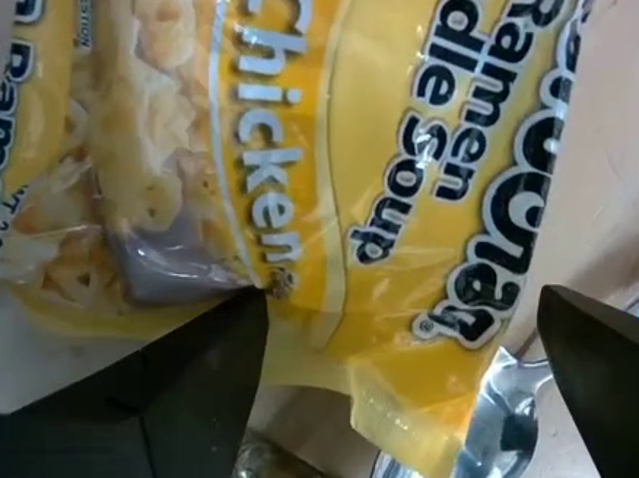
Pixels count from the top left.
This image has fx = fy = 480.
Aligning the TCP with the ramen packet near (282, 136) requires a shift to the left.
